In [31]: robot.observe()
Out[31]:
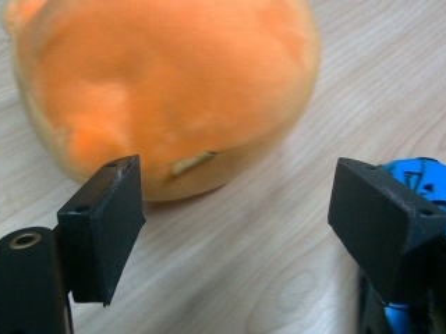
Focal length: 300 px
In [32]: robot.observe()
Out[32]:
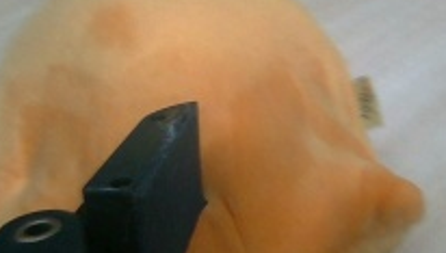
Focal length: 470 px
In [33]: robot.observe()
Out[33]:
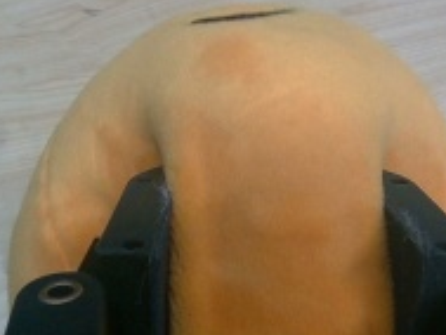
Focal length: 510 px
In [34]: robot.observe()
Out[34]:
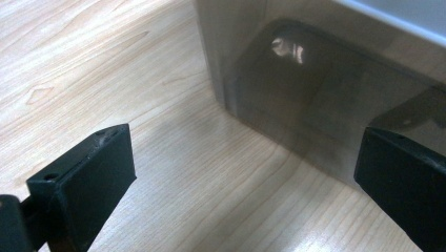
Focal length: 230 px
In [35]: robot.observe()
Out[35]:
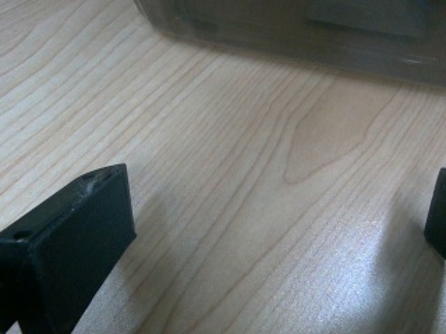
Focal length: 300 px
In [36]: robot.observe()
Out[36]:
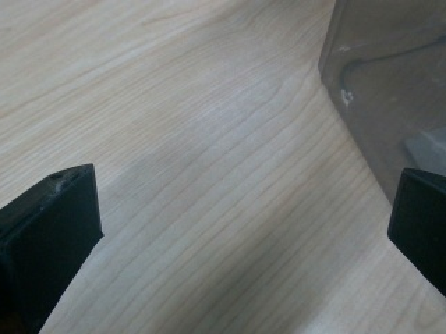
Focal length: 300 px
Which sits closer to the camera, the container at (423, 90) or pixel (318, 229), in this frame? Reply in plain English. Looks like pixel (318, 229).
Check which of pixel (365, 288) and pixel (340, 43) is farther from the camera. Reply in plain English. I think pixel (340, 43).
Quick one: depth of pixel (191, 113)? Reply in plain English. Depth: 17.4 centimeters.
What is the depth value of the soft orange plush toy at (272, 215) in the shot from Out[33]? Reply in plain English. Its depth is about 9.1 centimeters.
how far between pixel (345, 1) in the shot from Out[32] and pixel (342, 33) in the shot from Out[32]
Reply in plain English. I get 2.5 centimeters.
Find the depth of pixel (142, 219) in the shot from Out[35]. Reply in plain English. 9.9 centimeters or so.
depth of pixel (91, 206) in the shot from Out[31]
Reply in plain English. 6.6 centimeters or so.
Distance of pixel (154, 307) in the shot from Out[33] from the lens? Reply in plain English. Close to 7.7 centimeters.
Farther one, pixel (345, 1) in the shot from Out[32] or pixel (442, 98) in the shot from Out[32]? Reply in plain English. That's pixel (345, 1) in the shot from Out[32].
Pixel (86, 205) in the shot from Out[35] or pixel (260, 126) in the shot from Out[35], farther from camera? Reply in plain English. That would be pixel (260, 126) in the shot from Out[35].
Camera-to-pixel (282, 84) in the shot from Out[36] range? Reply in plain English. It's 18.4 centimeters away.
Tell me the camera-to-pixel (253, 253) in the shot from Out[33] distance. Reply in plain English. That's 9.0 centimeters.
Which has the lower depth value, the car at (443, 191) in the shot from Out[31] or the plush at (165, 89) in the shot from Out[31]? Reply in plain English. The plush is closest.
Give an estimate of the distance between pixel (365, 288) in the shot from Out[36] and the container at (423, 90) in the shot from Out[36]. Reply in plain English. Close to 12.6 centimeters.
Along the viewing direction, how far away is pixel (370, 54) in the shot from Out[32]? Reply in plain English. I'd say 23.7 centimeters.
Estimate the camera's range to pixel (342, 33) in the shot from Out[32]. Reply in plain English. Its depth is about 24.6 centimeters.
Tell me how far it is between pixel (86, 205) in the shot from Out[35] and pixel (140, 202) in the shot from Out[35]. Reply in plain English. 3.4 centimeters or so.
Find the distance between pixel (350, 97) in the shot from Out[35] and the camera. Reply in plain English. 11.4 centimeters from the camera.
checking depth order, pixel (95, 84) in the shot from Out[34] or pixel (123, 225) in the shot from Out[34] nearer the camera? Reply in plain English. Pixel (123, 225) in the shot from Out[34], I think.
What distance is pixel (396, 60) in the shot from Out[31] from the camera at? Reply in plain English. About 23.8 centimeters from the camera.
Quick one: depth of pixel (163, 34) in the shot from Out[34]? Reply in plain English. Roughly 20.8 centimeters.
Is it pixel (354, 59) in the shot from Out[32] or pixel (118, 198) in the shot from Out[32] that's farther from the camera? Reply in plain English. Probably pixel (354, 59) in the shot from Out[32].
